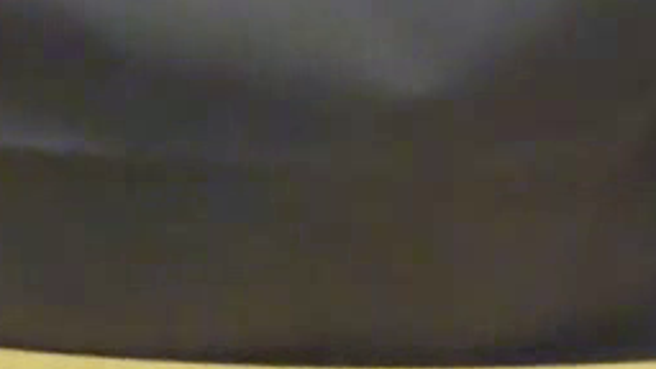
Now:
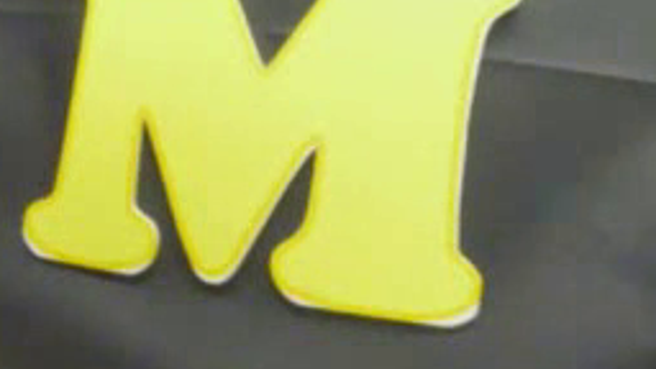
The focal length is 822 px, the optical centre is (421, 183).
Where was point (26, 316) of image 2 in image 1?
out of view
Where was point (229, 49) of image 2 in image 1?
out of view
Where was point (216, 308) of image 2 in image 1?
out of view
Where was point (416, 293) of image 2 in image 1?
out of view
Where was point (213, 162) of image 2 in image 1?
out of view
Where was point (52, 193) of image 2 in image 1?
out of view
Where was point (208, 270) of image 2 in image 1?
out of view
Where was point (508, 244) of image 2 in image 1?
out of view
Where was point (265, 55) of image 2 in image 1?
out of view
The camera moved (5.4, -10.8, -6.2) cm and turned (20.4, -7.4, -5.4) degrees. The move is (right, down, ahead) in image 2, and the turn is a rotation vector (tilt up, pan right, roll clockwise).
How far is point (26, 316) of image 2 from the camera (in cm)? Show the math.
In image 1: out of view, so can't triangulate
Estimated depth ≈ 59.1 cm
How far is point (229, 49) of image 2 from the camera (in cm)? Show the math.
In image 1: out of view, so can't triangulate
Estimated depth ≈ 59.5 cm
